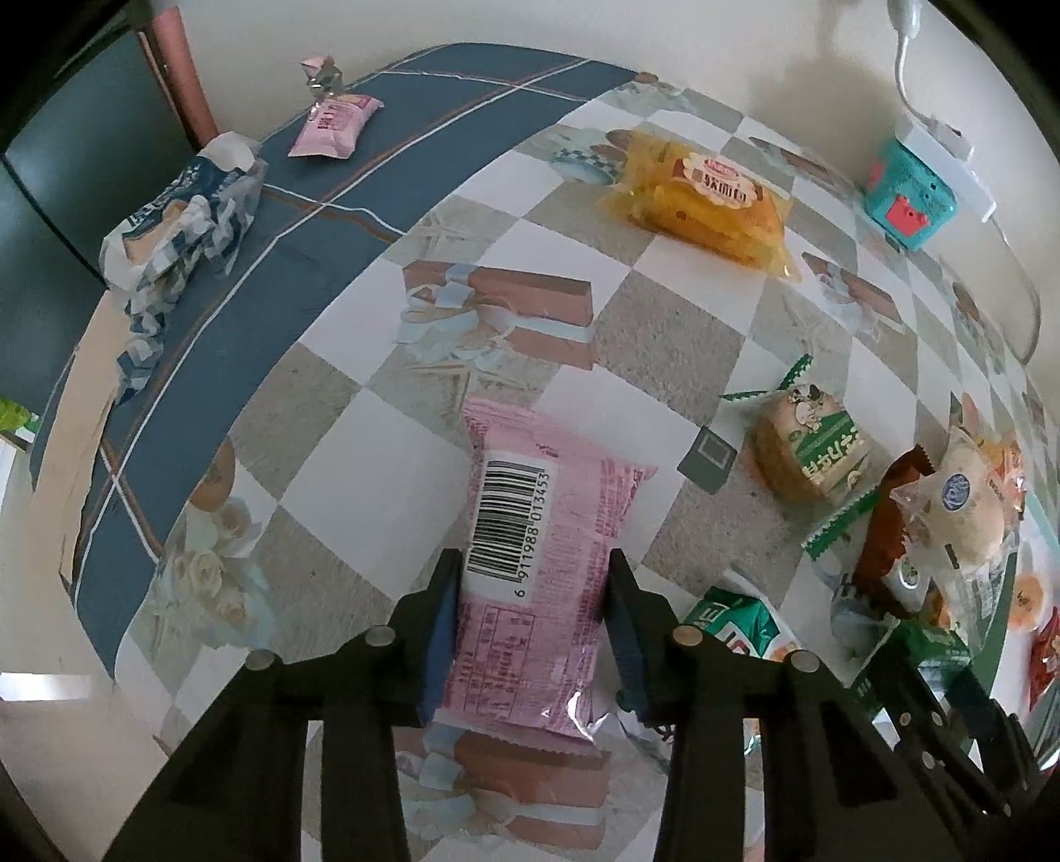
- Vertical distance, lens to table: 14.8 cm
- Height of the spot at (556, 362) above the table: 0.0 cm
